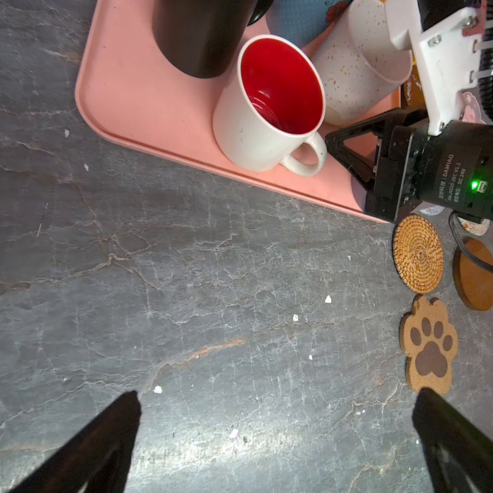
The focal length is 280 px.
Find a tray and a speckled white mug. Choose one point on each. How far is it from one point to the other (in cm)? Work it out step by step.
Tray: at (146, 106), depth ≈ 26.0 cm
Speckled white mug: at (361, 66), depth ≈ 27.1 cm
Gap in the image plane ≈ 20.7 cm
Depth gap = 27.1 − 26.0 = 1.1 cm
Distance = √(gap in the image plane² + depth gap²) = √(20.7² + 1.1²) = 20.7 cm
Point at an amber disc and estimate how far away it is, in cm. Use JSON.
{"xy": [416, 240], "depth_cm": 40.9}
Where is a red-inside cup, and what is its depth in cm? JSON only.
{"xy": [281, 81], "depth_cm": 27.3}
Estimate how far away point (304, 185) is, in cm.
33.2
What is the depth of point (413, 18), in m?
0.177
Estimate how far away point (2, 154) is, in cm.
20.9
